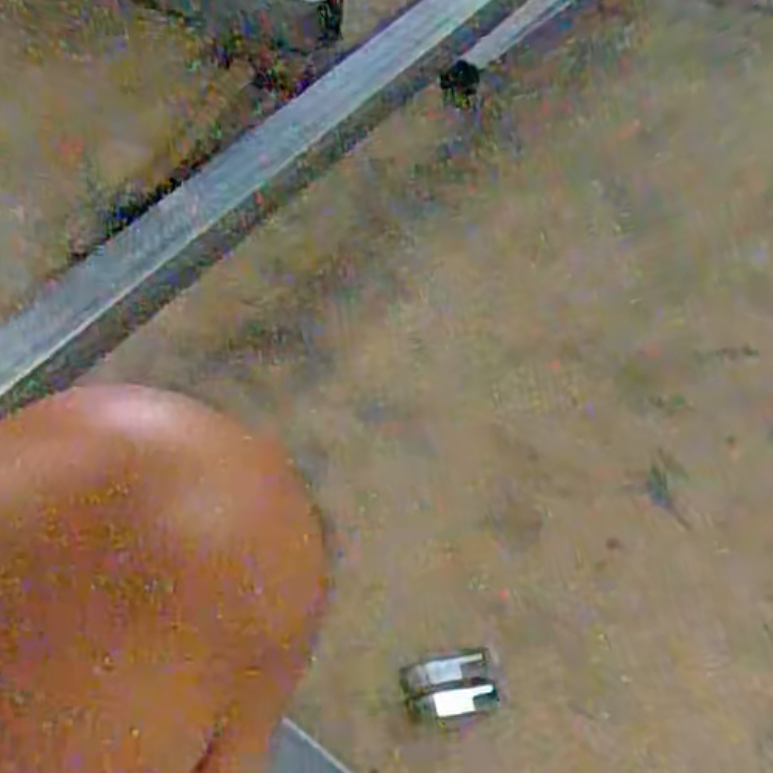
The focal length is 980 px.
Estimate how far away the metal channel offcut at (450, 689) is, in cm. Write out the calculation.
Edge pixels: (403, 696), (498, 676)
Physical size ≈ 7.0 cm
Size in pixels = √((498 − 403)² + (696 − 676)²) = 97 px
Depth = focal length × physical size / size in pixels = 980 × 7.0 / 97 = 70.7 cm
